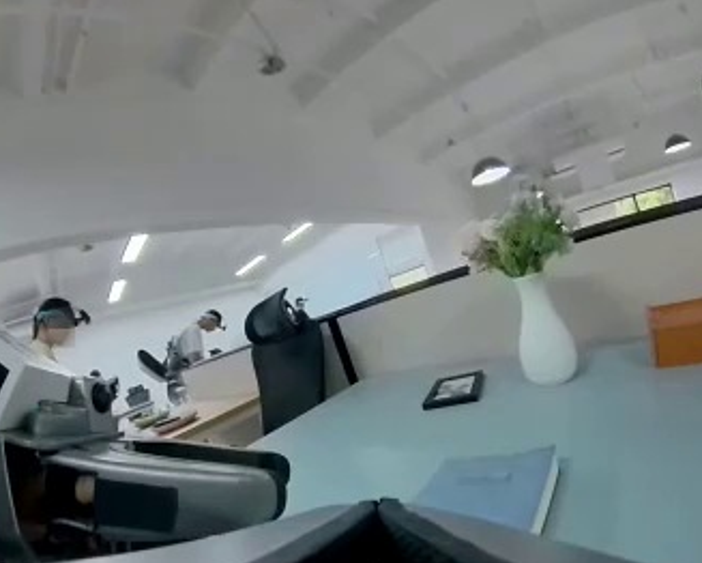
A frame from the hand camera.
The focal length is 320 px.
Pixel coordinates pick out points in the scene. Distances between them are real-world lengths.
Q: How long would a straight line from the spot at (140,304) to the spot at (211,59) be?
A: Somewhere around 3.54 m.
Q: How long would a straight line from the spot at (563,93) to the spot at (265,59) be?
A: Somewhere around 4.17 m.
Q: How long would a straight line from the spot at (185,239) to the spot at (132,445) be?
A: Somewhere around 5.21 m.
